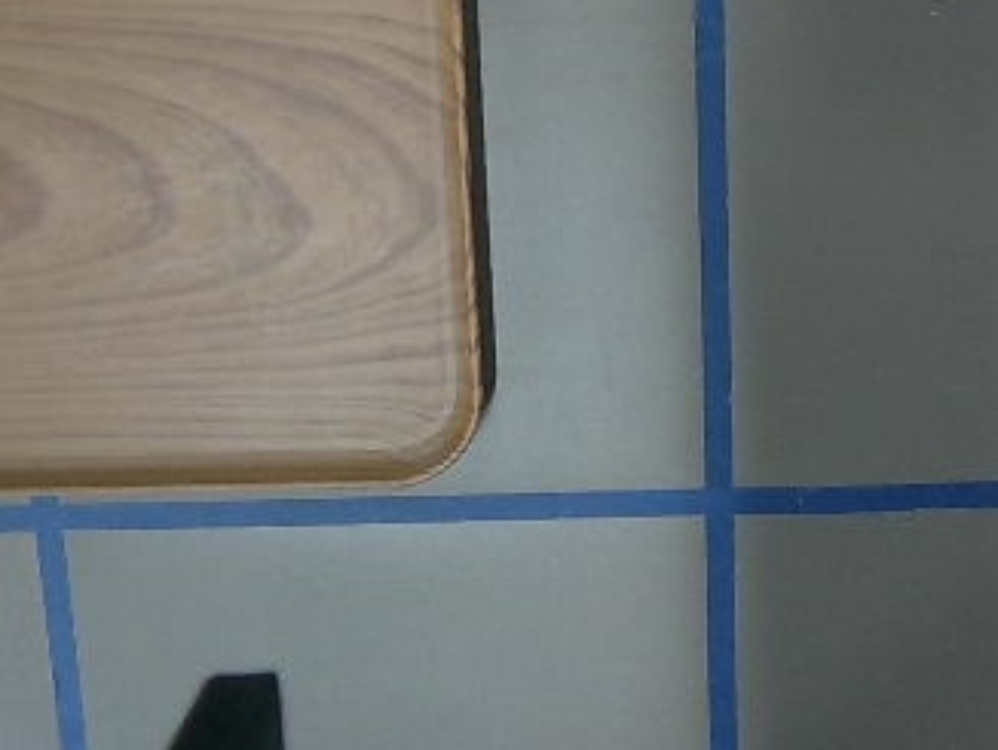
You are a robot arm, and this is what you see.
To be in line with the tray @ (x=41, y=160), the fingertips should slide 20.3 centimeters to the left.
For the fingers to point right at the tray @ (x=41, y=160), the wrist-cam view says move up.
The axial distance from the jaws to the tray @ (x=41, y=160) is 33.2 centimeters.
